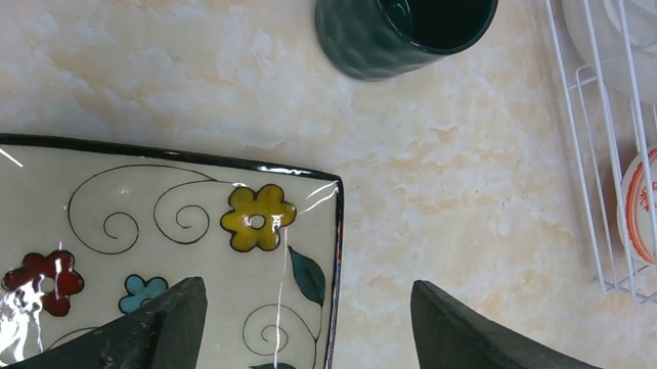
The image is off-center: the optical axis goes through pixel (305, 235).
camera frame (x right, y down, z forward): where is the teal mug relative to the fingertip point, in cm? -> (4.4, -13.1, 9.0)
